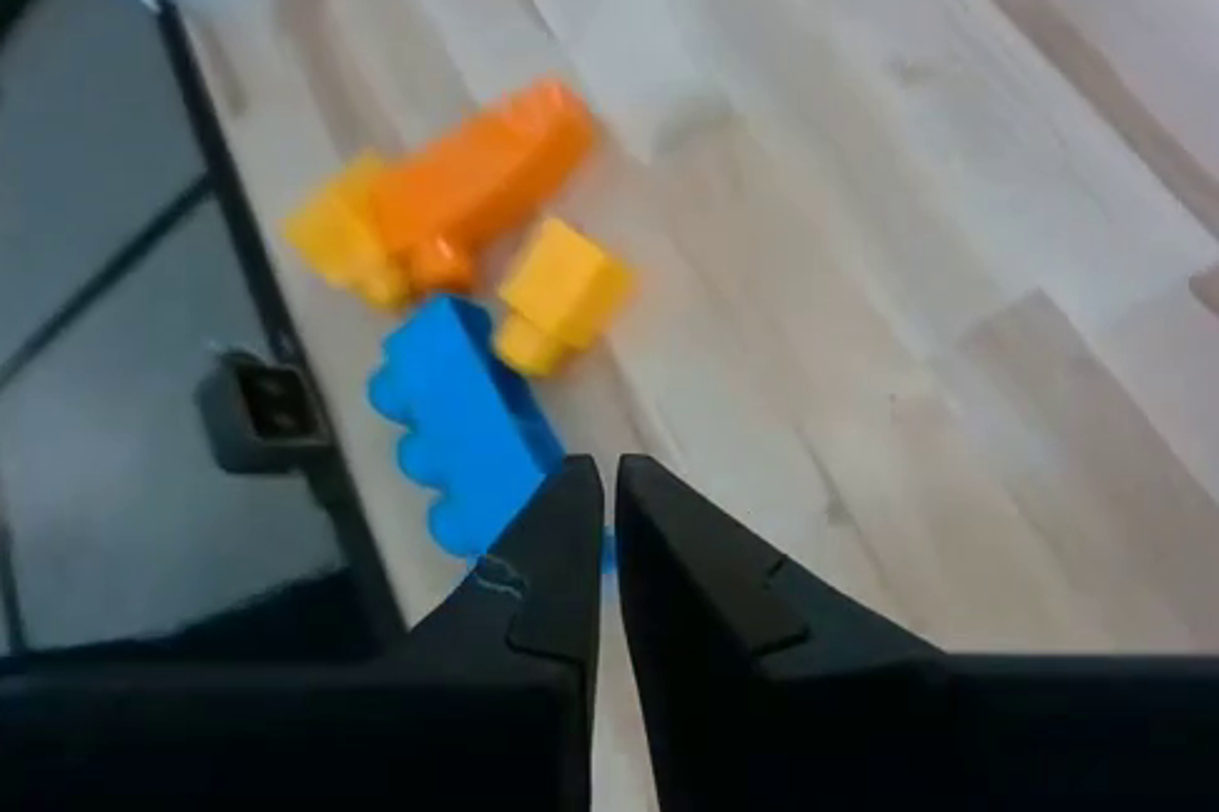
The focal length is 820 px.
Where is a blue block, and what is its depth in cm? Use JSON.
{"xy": [477, 449], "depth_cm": 31.7}
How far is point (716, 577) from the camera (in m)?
0.07
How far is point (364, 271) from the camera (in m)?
0.35
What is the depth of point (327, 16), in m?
0.44
